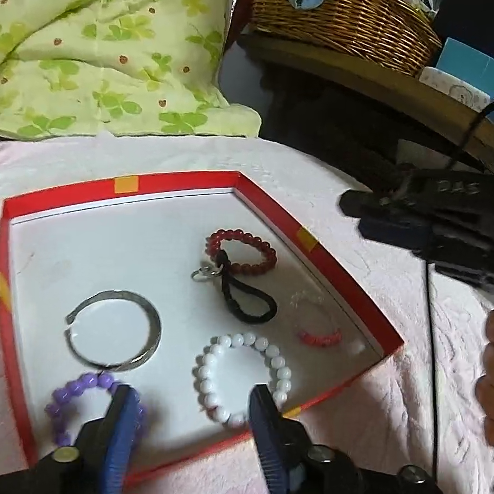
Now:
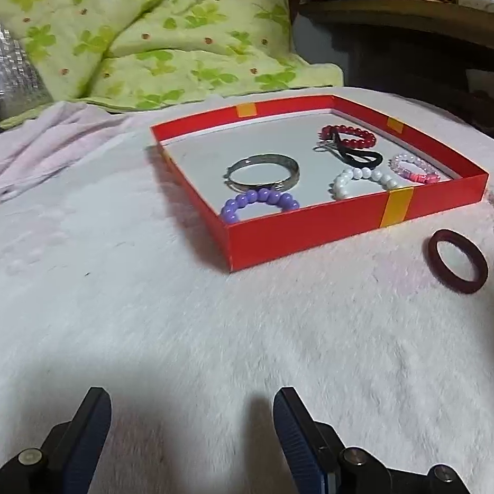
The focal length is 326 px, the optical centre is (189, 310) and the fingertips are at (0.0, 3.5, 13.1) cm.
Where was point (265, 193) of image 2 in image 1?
[107, 380]
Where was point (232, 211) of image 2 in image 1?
[59, 408]
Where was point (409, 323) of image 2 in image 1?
out of view
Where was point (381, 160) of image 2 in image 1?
[273, 311]
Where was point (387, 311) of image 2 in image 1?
out of view
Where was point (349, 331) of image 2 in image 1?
out of view
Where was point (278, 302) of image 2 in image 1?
out of view
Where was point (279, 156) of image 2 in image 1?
[142, 297]
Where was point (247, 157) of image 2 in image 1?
[102, 291]
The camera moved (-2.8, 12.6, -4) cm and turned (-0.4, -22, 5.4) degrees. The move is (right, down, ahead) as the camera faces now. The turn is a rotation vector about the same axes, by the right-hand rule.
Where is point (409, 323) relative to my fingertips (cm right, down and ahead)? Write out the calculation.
Same point in image 1: out of view, so can't triangulate
Depth ≈ 14.1 cm
Right of the camera ≈ 11.4 cm
Down from the camera ≈ 0.7 cm
From the fingertips = (right, down, depth) − fingertips = (11.4, 0.7, 14.1) − (0.0, 3.5, 13.1) = (11.4, -2.8, 1.0) cm
If I closed now, would that point be between the fingertips? no
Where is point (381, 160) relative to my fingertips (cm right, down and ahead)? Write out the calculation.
Same point in image 1: (273, 311)
Lens distortion: too large to triangulate
Depth ≈ 23.4 cm
Right of the camera ≈ 17.3 cm
Down from the camera ≈ -13.5 cm
From the fingertips = (right, down, depth) − fingertips = (17.3, -13.5, 23.4) − (0.0, 3.5, 13.1) = (17.3, -17.0, 10.3) cm
If I closed now, would that point be between the fingertips? no
